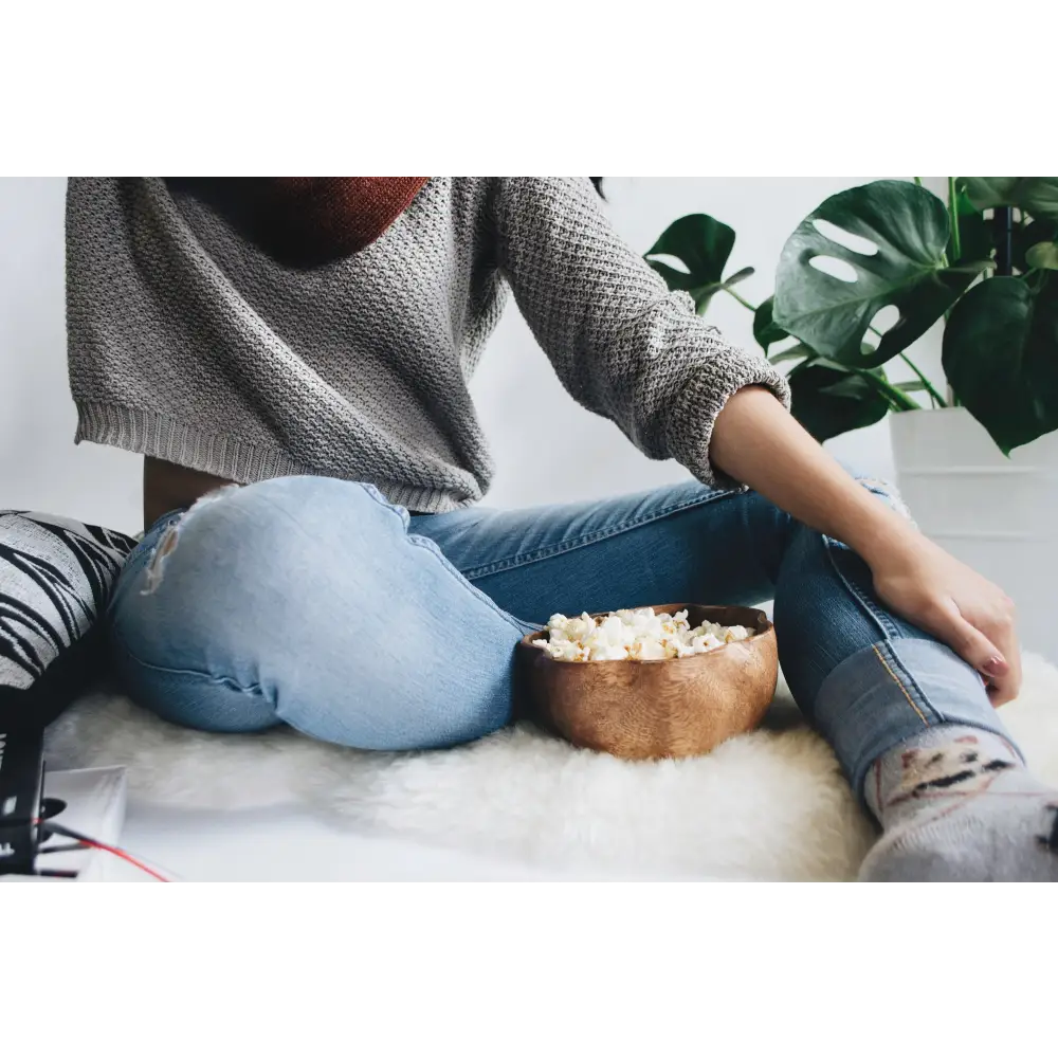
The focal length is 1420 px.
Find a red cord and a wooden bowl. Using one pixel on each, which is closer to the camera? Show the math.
Red cord: pixel (102, 847), depth ≈ 92.1 cm
Wooden bowl: pixel (657, 692), depth ≈ 101.6 cm
Comparison: 92.1 < 101.6
Closer: red cord
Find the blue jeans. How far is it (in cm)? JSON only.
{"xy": [471, 598], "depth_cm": 107.0}
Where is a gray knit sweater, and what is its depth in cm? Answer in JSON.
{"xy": [374, 334], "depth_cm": 130.8}
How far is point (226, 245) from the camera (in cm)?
129.1
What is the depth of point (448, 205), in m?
1.303
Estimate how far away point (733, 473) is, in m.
1.192
